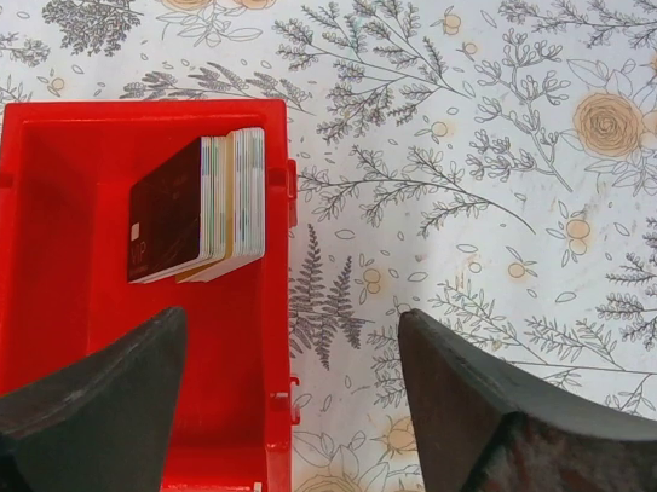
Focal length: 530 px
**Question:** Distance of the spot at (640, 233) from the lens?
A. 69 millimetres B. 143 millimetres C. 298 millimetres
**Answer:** C

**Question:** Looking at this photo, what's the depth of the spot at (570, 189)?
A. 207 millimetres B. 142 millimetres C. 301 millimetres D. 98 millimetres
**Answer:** C

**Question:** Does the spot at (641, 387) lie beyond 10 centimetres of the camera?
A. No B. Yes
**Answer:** B

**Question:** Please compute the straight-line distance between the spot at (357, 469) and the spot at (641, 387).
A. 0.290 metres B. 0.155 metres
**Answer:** B

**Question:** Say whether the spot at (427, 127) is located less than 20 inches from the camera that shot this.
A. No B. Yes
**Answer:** B

